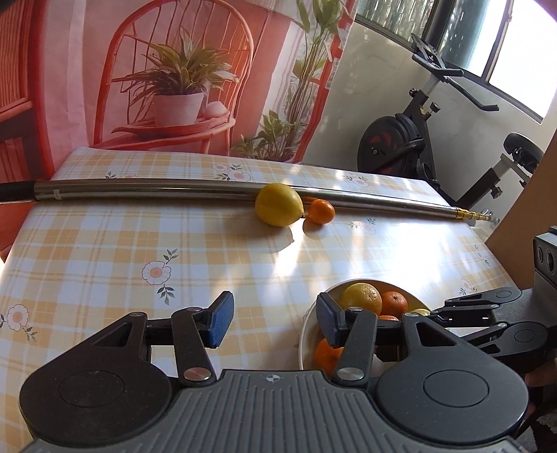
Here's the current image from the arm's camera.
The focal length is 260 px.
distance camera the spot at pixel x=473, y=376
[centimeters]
4.7 cm
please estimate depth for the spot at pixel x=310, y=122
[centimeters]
101.6 cm
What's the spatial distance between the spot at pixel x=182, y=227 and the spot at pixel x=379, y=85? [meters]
1.563 m
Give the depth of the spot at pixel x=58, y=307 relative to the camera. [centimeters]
18.0 cm
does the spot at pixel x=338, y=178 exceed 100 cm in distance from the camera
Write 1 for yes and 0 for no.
0
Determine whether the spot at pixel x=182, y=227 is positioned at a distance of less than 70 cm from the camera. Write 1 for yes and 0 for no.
1
